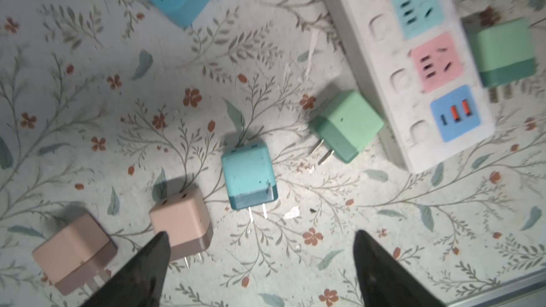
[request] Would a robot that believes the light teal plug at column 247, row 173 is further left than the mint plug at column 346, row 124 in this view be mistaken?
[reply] No
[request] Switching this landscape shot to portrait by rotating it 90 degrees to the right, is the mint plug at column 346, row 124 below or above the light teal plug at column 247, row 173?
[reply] Below
